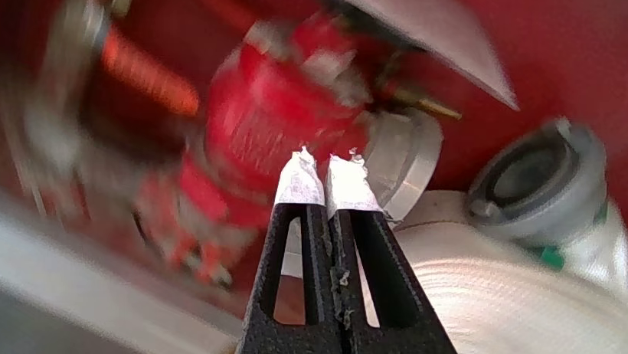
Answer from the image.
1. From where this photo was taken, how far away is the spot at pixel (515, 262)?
Approximately 37.0 centimeters.
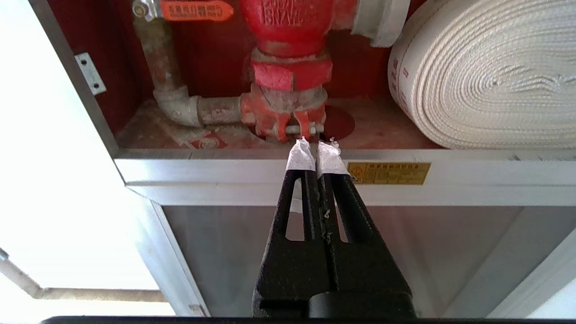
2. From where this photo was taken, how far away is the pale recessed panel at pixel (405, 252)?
Approximately 42.7 centimeters.
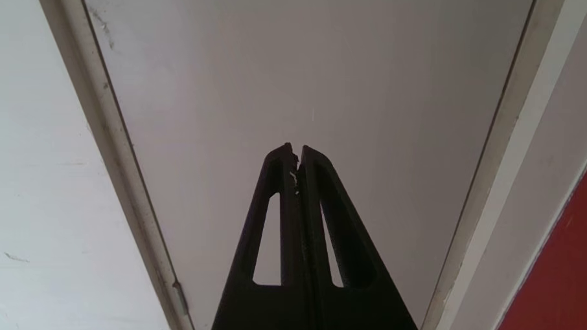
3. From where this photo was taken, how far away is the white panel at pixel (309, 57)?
Approximately 51.6 centimeters.
